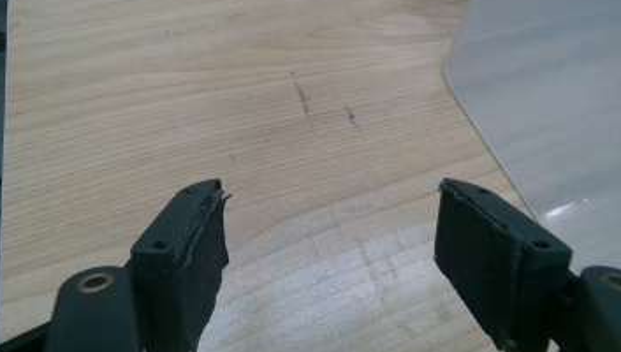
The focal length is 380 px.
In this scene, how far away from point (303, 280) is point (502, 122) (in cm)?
11.6

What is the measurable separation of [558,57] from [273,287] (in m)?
0.139

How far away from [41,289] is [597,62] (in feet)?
0.730

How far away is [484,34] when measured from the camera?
17.7 centimetres

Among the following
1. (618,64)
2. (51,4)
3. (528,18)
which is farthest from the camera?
(51,4)

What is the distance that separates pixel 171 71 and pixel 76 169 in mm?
73

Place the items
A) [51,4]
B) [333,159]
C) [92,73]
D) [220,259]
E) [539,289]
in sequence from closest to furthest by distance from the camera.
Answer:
[539,289] < [220,259] < [333,159] < [92,73] < [51,4]

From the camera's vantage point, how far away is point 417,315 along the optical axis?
152 millimetres

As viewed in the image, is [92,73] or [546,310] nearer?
[546,310]

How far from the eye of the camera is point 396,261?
0.162 metres

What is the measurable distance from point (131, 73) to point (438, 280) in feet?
0.621

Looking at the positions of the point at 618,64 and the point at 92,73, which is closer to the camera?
the point at 618,64

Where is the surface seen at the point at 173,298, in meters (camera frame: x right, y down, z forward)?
(-0.025, 0.022, 0.067)

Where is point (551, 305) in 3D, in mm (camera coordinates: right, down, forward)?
(45, 24, 72)

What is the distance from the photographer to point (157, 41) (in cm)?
22.1

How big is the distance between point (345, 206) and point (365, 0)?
0.144 metres

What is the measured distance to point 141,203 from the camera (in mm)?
170

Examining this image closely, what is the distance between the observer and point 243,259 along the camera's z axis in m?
0.160

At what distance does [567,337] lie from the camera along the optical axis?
0.068m

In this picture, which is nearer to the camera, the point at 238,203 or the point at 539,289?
the point at 539,289

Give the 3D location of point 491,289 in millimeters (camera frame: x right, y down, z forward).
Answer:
(38, 24, 81)

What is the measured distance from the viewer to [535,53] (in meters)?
0.154

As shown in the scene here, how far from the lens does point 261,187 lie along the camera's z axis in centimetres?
17.7
